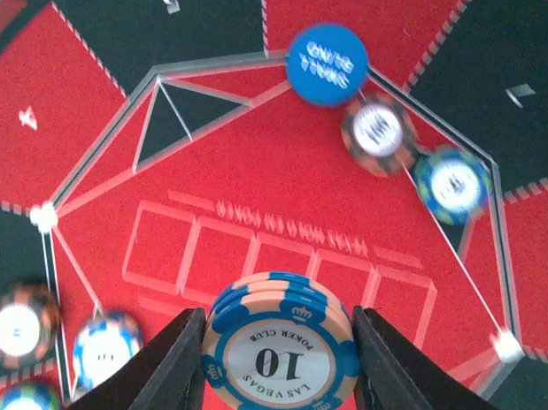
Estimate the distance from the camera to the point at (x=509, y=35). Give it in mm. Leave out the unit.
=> 207
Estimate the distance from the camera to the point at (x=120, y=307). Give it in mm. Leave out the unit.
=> 210
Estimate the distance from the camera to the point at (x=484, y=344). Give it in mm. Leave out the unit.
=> 207
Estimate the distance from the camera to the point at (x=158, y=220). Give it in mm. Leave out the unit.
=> 210
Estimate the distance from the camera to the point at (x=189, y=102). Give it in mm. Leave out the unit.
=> 210
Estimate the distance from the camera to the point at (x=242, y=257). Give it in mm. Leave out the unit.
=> 209
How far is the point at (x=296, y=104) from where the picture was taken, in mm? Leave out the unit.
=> 209
